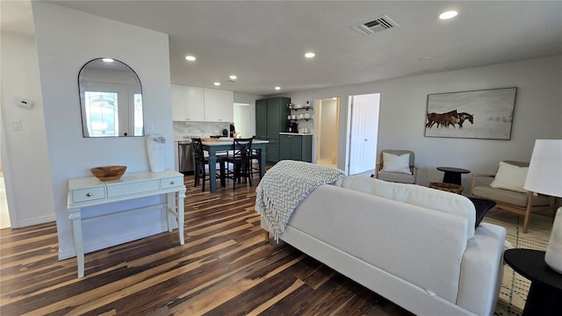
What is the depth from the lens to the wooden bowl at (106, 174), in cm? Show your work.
Edges: (90, 171), (126, 168)
True span across the line of sight ≈ 32.9 cm
Apparent span = √((126 − 90)² + (171 − 168)²) = 36 px
Focal length ≈ 230 px
Distance from the camera = focal length × true span ÷ apparent span = 230 × 32.9 ÷ 36 = 210.2 cm
